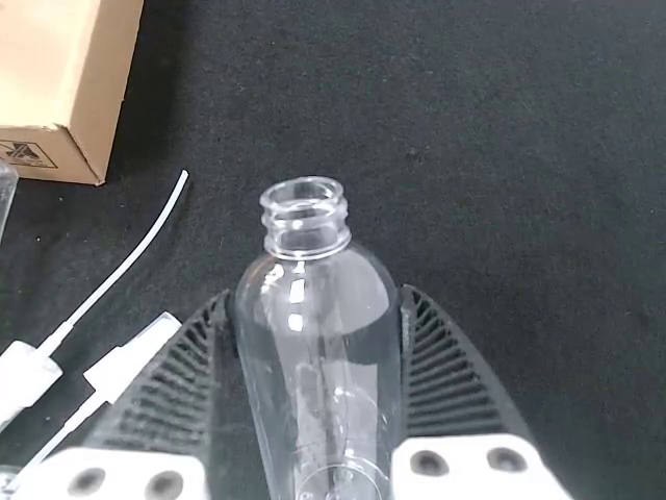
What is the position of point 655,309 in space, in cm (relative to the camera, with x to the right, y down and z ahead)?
(17.3, 3.5, 25.1)

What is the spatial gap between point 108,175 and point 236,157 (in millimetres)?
64

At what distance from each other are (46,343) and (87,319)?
1.9 centimetres

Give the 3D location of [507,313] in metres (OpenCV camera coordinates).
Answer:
(0.091, 0.035, 0.241)

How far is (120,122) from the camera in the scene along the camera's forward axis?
0.815 ft

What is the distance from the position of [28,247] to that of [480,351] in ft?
0.72

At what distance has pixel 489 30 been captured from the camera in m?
0.30

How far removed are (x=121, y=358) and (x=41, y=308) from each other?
0.05 metres

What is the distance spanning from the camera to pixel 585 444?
0.732 ft

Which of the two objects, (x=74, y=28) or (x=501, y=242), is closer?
(x=74, y=28)

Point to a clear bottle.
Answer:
(312, 313)

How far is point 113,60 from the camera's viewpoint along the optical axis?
23.0 centimetres

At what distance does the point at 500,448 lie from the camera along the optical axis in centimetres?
8.1

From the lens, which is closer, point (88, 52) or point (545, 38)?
point (88, 52)

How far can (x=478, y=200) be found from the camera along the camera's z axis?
261 mm

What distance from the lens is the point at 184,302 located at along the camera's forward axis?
22.2 centimetres

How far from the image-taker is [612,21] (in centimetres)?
31.7

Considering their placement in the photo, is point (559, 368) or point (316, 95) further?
point (316, 95)
